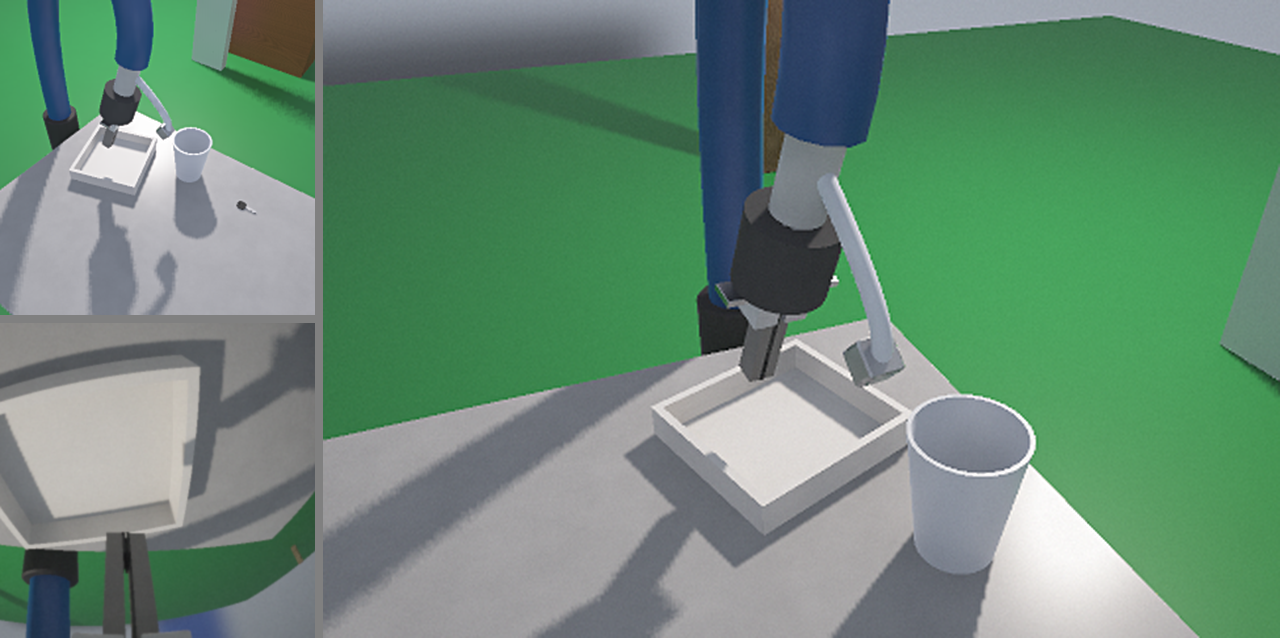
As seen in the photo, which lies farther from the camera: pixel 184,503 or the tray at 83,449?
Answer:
pixel 184,503
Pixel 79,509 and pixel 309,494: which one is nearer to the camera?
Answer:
pixel 79,509
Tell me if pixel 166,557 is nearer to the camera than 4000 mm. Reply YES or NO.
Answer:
YES
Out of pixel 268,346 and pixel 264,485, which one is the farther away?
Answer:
pixel 264,485
